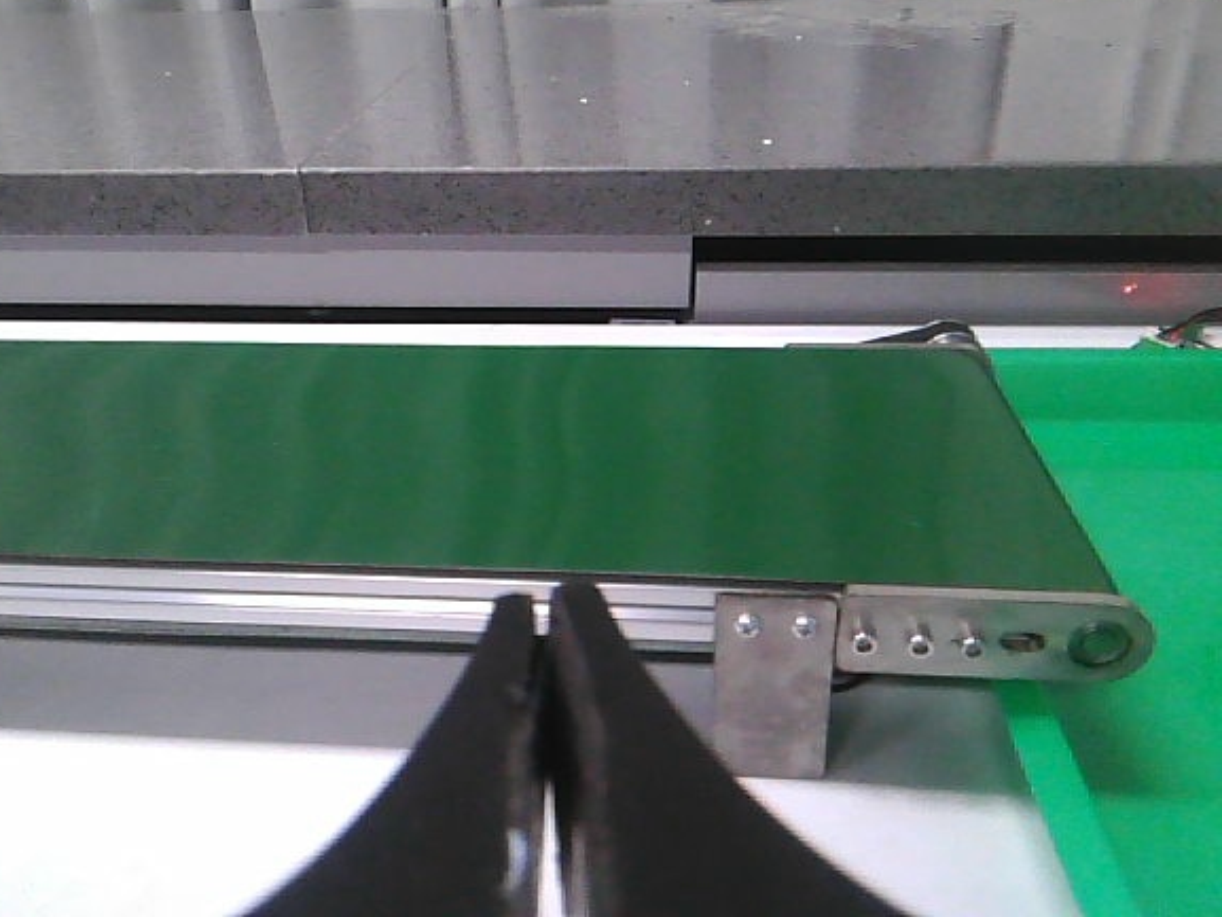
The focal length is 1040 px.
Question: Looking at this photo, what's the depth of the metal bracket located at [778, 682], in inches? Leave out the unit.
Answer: 11.9

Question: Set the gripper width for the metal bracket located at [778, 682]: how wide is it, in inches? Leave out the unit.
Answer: 1.3

